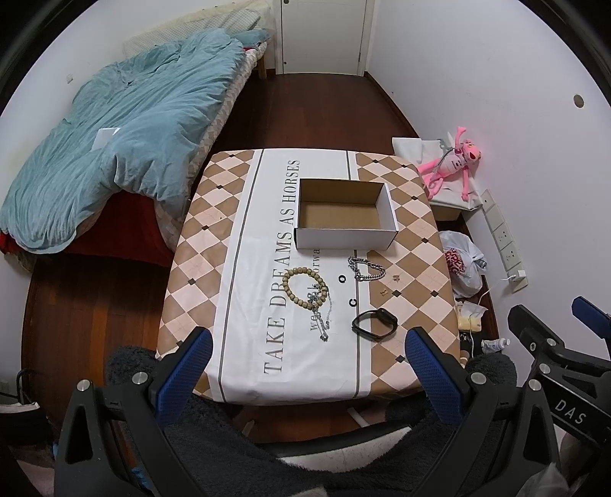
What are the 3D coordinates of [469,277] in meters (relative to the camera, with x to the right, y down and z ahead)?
(0.631, 0.068, 0.752)

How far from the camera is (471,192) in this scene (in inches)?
33.15

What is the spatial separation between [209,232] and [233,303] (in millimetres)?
168

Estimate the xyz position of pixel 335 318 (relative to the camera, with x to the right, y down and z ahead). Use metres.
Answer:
(0.048, 0.099, 0.389)

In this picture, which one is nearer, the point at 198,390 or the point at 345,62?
the point at 198,390

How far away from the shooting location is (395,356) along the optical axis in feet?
1.18

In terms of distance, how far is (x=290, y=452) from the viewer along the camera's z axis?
12.03 inches

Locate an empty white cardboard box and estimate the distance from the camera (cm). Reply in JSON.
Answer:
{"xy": [345, 214], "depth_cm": 48.5}

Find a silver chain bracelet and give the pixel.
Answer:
(366, 269)

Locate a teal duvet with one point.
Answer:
[114, 153]

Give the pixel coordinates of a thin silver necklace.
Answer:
(320, 319)

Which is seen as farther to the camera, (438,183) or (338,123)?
(338,123)

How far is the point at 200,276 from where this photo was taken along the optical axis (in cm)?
41.6

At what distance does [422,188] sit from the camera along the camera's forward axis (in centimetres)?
53.5

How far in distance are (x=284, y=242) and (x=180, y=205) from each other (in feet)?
0.96

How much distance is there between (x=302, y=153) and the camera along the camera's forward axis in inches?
22.68

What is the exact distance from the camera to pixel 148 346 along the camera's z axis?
2.456 feet

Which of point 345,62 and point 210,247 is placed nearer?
point 210,247

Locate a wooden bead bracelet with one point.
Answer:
[301, 286]

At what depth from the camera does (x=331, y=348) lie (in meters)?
0.37

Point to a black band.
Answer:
(374, 324)

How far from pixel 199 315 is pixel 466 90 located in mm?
1329

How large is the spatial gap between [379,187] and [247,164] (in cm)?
33.3
